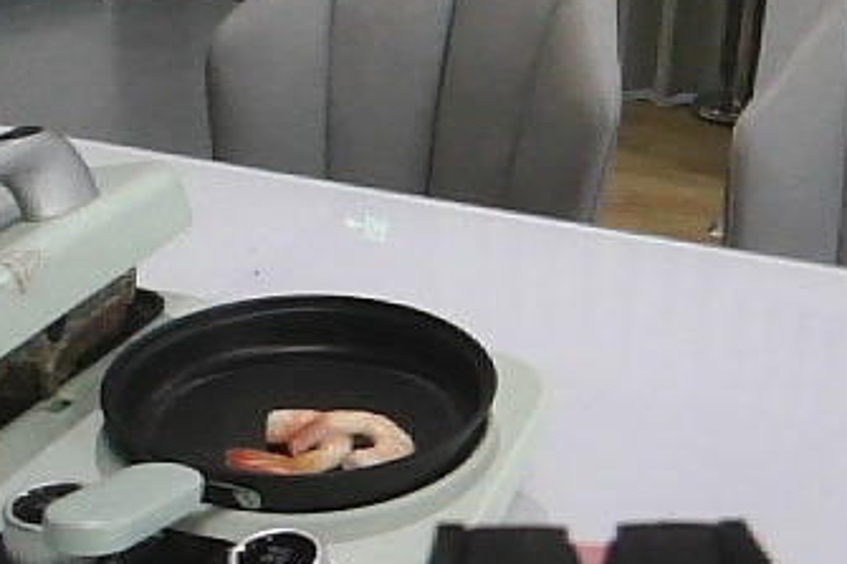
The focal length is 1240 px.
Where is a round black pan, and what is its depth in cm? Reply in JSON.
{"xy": [190, 390], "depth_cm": 56.2}
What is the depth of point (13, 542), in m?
0.426
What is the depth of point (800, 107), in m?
1.262
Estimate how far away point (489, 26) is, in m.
1.403
